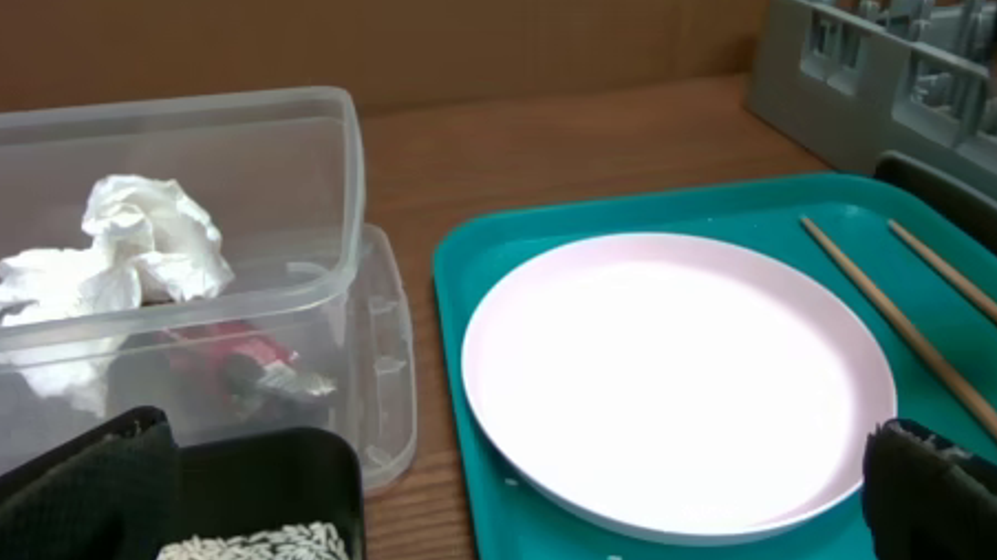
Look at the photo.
<question>Tell me the sideways offset of the plate located at <667, 373> relative to the end effector. Measure in centimetres. No need to be exact. Tell me briefly.</question>
<answer>Probably 7 cm to the right.</answer>
<question>Would a 9 cm advance of the TCP along its approach vector fall short of the plate located at <667, 373>?</question>
<answer>Yes.</answer>
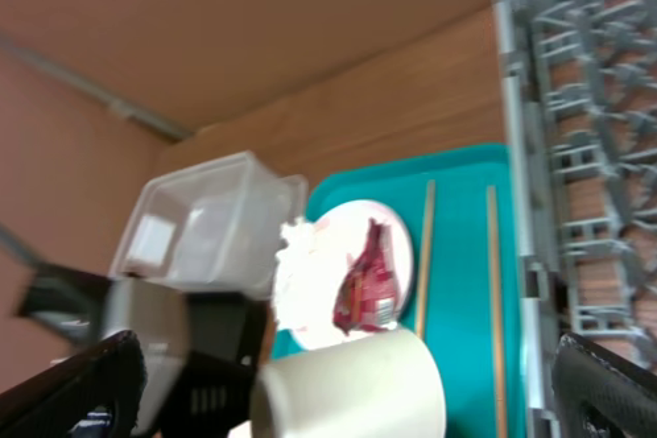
<question>Tell me the sideways offset of the teal tray located at <465, 227> relative to the end effector. Measure in centimetres. No need to be exact. Tell me briefly.</question>
<answer>Probably 12 cm to the right.</answer>
<question>Would a 60 cm advance of the TCP along its approach vector fall short of the teal tray located at <465, 227>?</question>
<answer>No.</answer>
